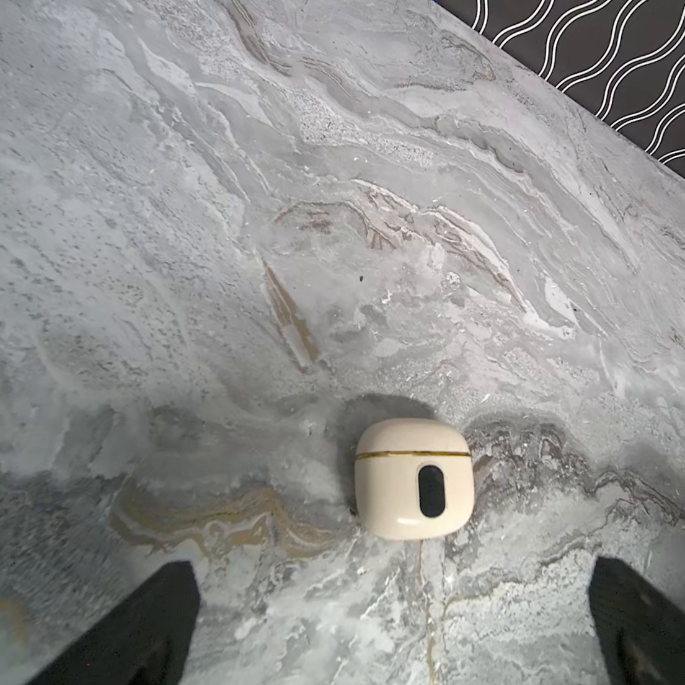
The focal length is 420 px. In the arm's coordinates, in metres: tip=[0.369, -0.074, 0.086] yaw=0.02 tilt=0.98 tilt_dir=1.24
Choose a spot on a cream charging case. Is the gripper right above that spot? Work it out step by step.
Cream charging case: at (413, 466)
Where the gripper would land: (300, 574)
Offset right in the image ≈ 0.037 m
Offset up in the image ≈ 0.036 m
Image right, in the arm's axes = (cos(yaw), sin(yaw)) = (cos(0.02), sin(0.02)) = (1.000, 0.020)
Image up, in the arm's axes = (-sin(yaw), cos(yaw)) = (-0.020, 1.000)
Move = offset right · image right + offset up · image up = 0.037 · (1.000, 0.020) + 0.036 · (-0.020, 1.000) = (0.036, 0.037) m
Goal = tip + move = (0.369, -0.074) + (0.036, 0.037) = (0.405, -0.037) m
Length of the move = √(0.036² + 0.037²) = 0.052 m
Lined up (within 0.02 m)? 0.052 ≥ 0.02, so no
